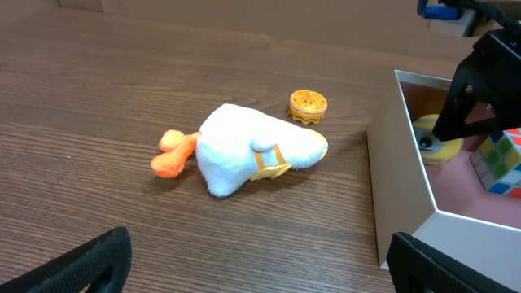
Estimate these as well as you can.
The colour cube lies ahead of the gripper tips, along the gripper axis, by 18.6 cm.
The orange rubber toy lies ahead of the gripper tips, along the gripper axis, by 15.9 cm.
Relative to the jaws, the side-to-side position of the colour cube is 26.2 cm to the right.
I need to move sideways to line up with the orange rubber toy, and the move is 8.0 cm to the left.
